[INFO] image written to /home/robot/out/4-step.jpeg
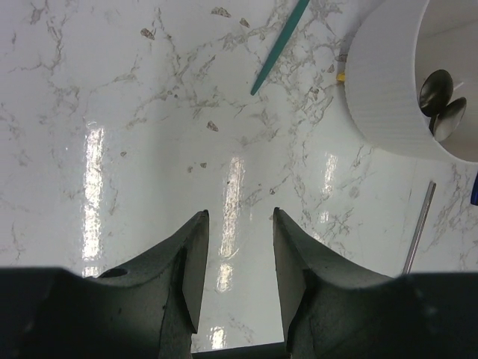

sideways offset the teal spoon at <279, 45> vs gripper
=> Close to 3.4 centimeters to the right.
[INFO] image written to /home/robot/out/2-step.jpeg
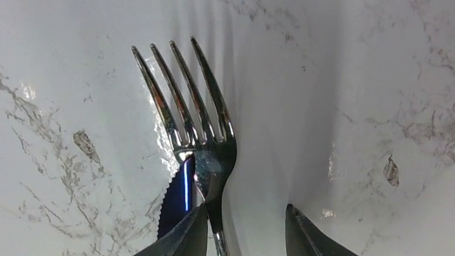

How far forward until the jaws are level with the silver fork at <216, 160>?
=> 1.3 centimeters.
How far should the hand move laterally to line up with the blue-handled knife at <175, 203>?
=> Something like 3.1 centimeters to the left.
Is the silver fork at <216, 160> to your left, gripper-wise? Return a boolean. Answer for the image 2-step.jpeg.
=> true
